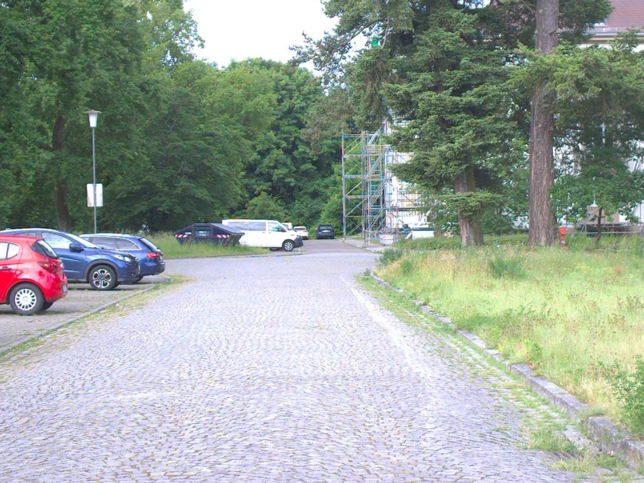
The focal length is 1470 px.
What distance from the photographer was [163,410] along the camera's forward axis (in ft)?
40.7

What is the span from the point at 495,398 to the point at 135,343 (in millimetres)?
7608

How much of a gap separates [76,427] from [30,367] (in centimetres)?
601

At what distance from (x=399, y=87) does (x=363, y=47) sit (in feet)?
19.8

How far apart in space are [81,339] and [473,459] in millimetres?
12625

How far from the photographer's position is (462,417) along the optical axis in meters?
12.0

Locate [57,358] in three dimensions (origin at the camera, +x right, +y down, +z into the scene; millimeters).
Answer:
(-3251, 1431, 18084)

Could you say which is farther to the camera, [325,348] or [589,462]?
[325,348]

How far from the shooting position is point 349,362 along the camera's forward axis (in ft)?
53.6

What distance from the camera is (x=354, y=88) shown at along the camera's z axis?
53340 mm

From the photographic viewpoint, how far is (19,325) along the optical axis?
2471cm

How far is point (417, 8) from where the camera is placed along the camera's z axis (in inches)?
1838

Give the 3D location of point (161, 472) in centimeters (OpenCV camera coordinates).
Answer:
(-101, 144, 924)

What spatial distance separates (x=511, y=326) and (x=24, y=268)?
37.2 feet

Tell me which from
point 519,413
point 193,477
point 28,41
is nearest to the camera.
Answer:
point 193,477

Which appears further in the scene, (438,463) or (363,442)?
(363,442)

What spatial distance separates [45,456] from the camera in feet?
33.7

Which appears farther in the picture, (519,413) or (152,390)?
(152,390)

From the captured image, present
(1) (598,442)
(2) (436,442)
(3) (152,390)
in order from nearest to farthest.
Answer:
(1) (598,442) → (2) (436,442) → (3) (152,390)

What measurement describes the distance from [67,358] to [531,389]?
21.0 feet

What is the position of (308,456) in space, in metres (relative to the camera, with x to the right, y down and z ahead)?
(-0.09, 1.44, 9.86)

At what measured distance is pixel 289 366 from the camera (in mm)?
15732

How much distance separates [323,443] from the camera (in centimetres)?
1039
